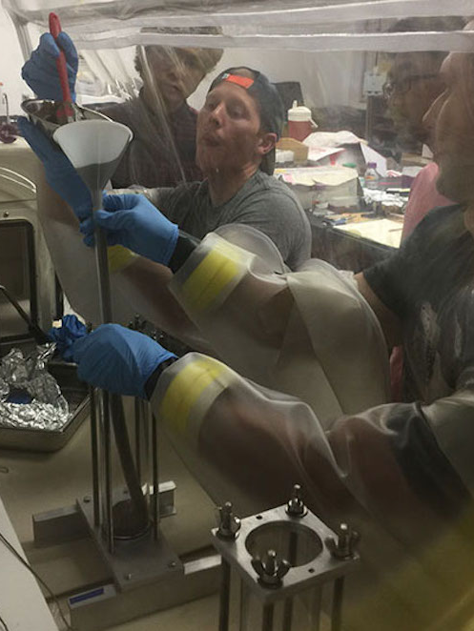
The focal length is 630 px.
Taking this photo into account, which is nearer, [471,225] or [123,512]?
[471,225]

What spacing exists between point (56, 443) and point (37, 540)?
0.93ft

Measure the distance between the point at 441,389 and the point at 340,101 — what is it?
0.38m

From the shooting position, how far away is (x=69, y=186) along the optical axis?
1.39 m

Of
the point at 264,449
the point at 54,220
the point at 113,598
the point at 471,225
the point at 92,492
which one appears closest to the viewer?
the point at 471,225

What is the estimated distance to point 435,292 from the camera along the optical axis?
71 cm

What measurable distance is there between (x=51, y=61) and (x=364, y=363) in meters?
0.97

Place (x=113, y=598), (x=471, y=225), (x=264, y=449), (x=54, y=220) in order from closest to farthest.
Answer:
1. (x=471, y=225)
2. (x=264, y=449)
3. (x=113, y=598)
4. (x=54, y=220)

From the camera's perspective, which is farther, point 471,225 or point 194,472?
point 194,472

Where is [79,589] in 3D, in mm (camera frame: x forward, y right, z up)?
(1112, -279, -487)

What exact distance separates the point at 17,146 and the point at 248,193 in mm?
822

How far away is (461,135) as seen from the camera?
63cm

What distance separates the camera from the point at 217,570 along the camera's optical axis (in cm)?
112

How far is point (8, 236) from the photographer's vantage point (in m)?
1.75

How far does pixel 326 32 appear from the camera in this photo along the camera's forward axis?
759 mm

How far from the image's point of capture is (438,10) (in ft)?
1.96

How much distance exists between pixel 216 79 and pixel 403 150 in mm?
548

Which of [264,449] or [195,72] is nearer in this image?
[264,449]

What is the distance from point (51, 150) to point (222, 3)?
1.99 feet

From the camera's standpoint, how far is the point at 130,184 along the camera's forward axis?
5.42ft

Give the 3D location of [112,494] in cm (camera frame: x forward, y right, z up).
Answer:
(118, -23, -33)

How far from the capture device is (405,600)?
2.53ft

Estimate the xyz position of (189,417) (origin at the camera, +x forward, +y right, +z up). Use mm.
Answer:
(888, -67, -143)
